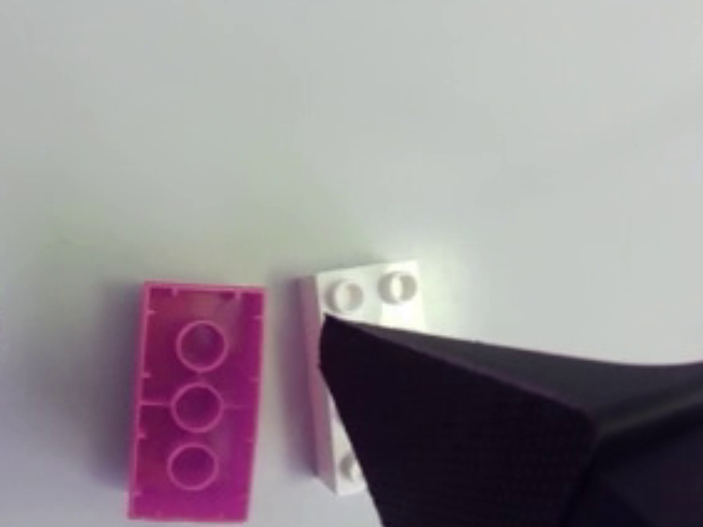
Q: Is the long red brick at (197, 398) or the spot at (217, 38) the nearer one?
A: the long red brick at (197, 398)
Q: Please give distance of the long red brick at (197, 398) from the white brick at (376, 292). Round it. Write numbers in words.
A: six centimetres
Q: Which is the more faraway one, the spot at (440, 11) or the white brick at (376, 292)?
A: the spot at (440, 11)
